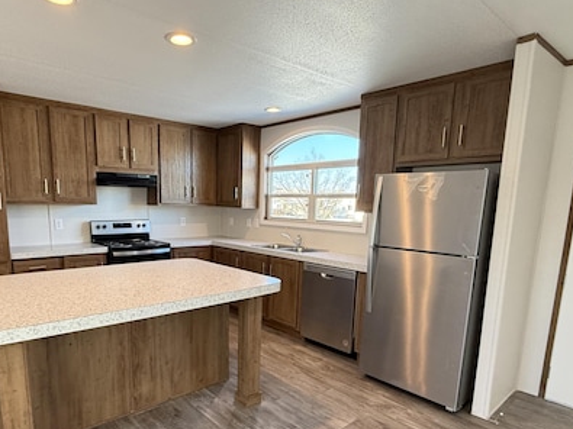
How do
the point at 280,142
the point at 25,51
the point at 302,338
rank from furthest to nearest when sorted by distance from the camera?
the point at 280,142 > the point at 302,338 > the point at 25,51

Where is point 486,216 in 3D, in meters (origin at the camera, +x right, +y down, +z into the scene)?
(1.28, 0.04, 2.61)

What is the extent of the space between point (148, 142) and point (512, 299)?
402 cm

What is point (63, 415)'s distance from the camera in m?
1.95

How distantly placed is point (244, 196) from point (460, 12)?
10.5 feet

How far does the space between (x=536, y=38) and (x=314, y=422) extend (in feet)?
8.91

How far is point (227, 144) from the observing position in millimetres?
5106

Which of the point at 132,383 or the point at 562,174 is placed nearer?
the point at 132,383

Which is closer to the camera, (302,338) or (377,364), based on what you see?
(377,364)

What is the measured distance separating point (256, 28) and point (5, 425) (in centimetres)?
244

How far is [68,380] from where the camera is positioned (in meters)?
1.97

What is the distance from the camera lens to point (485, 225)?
2600 millimetres

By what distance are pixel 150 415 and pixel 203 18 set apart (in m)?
2.49

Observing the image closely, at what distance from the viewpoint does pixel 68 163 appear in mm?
3824

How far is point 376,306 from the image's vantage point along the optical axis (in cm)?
297

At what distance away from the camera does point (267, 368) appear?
3104 mm

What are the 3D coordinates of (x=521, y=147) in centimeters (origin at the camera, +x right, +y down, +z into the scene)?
(141, -38, 253)

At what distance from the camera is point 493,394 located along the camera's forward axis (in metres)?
2.65

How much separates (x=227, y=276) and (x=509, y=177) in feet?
6.26

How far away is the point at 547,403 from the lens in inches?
113

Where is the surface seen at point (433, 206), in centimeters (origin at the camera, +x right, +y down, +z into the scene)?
(99, -3, 272)

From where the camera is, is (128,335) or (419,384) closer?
(128,335)

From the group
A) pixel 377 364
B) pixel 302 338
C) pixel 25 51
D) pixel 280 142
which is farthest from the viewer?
pixel 280 142
